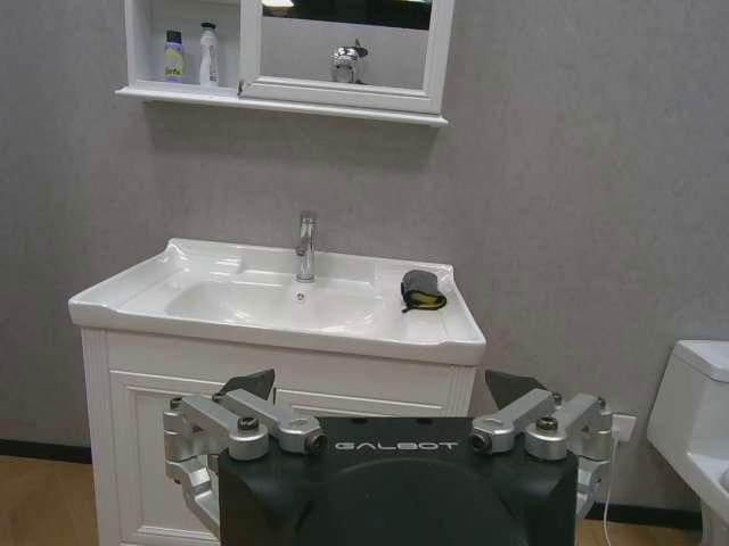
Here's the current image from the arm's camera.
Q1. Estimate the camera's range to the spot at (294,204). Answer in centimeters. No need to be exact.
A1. 120

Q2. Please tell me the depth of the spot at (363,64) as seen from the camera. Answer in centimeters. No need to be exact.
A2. 103

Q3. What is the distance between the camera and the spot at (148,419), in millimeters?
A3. 870

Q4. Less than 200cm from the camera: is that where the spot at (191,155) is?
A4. yes

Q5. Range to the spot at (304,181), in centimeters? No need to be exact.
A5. 118

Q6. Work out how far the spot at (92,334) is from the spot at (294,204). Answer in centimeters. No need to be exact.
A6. 58

